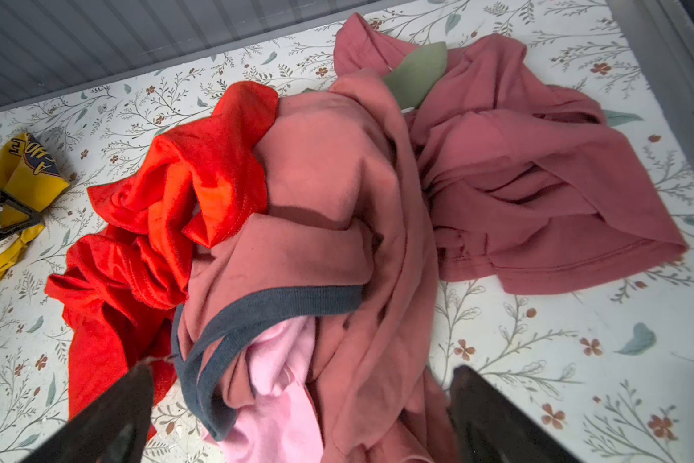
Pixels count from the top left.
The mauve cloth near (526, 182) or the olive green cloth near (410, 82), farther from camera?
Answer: The olive green cloth.
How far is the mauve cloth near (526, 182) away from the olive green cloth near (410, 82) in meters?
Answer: About 0.14 m.
